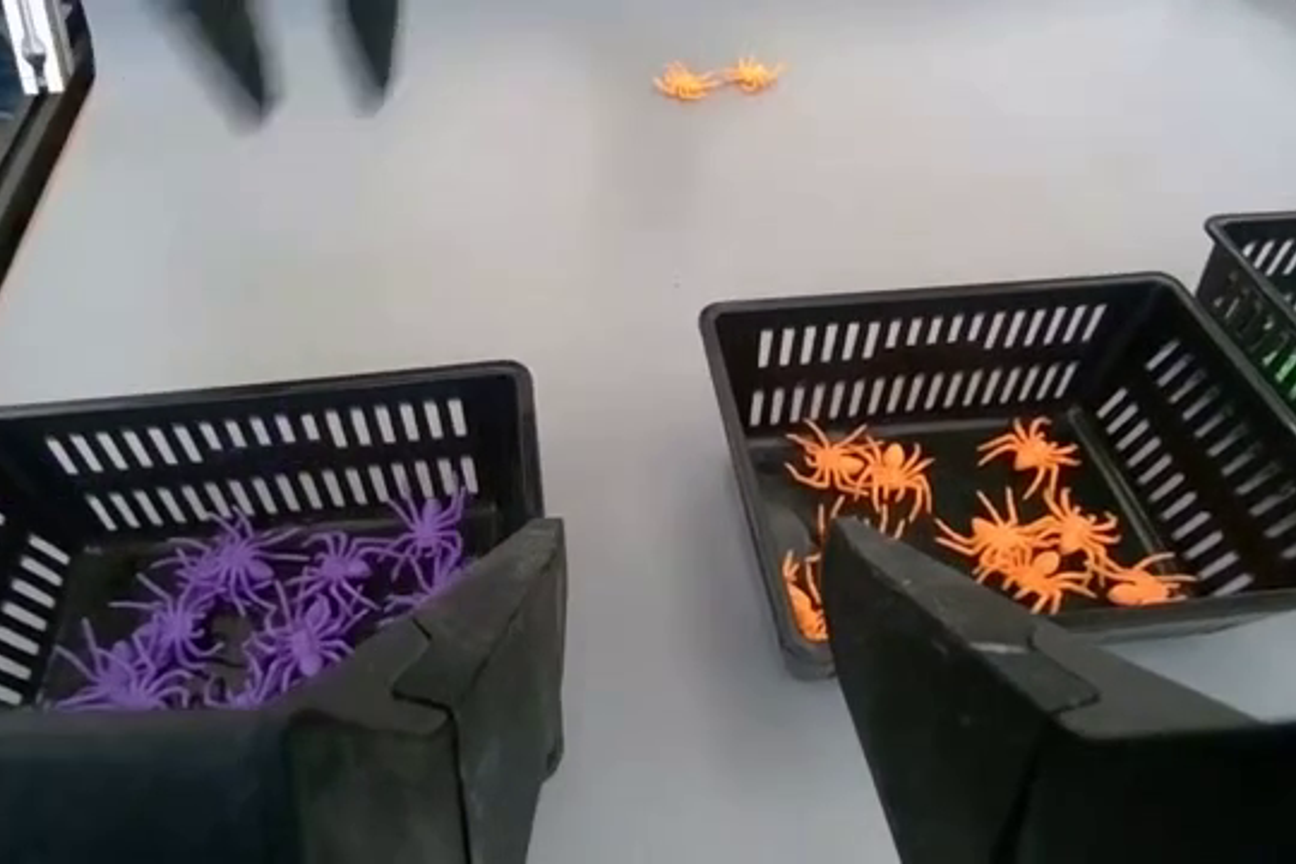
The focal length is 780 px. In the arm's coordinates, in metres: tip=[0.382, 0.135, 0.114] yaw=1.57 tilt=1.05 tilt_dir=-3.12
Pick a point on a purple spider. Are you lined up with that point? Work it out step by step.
Purple spider: pixel (174, 632)
Spot straight below the gripper: (678, 800)
Gap right in the picture ≈ -0.142 m
Gap up in the picture ≈ 0.040 m
Picture right, in the arm's axes = (cos(yaw), sin(yaw)) = (cos(1.57), sin(1.57)) = (0.001, 1.000)
Picture up, in the arm's axes = (-sin(yaw), cos(yaw)) = (-1.000, 0.001)
Move = gap right × picture right + gap up × picture up = -0.142 × (0.001, 1.000) + 0.040 × (-1.000, 0.001) = (-0.040, -0.142) m
Target = tip + move = (0.382, 0.135) + (-0.040, -0.142) = (0.342, -0.007) m
Length of the move = √((-0.040)² + (-0.142)²) = 0.148 m
Lined up (within 0.02 m)? 0.148 ≥ 0.02, so no
